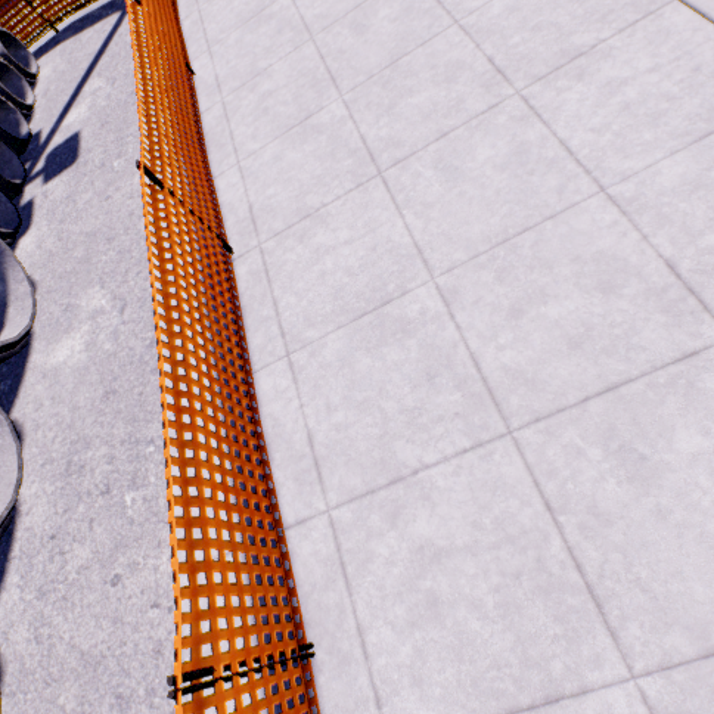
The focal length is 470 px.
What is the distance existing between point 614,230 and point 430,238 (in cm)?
123

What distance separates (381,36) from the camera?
484 cm

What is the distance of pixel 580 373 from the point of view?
276cm

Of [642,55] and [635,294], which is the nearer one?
[635,294]

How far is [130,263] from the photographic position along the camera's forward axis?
5.31 meters

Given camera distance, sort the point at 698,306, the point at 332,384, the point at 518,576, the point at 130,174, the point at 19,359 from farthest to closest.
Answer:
1. the point at 130,174
2. the point at 19,359
3. the point at 332,384
4. the point at 698,306
5. the point at 518,576

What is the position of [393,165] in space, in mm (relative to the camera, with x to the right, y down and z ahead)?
(311, -1633, 4046)

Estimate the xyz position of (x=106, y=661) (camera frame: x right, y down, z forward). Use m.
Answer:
(-1.83, 2.23, 3.44)

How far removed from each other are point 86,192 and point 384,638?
21.5 ft

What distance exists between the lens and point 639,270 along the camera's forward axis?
2860 millimetres

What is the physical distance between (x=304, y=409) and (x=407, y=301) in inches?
42.8

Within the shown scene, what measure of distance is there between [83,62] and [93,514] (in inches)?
323

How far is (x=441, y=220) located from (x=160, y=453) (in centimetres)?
301

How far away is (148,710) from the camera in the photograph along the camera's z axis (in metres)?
3.17

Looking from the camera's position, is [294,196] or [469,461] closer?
[469,461]

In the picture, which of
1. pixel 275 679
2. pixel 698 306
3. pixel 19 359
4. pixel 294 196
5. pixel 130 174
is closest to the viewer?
pixel 275 679

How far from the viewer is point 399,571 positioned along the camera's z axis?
2.73 m

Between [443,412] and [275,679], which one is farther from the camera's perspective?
[443,412]

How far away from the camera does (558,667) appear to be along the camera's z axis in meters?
2.27

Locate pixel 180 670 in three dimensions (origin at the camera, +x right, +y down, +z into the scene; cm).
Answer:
(-68, 122, 183)

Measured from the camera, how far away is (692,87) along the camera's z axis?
320 cm

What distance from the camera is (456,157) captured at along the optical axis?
380cm

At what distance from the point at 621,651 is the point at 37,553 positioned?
177 inches
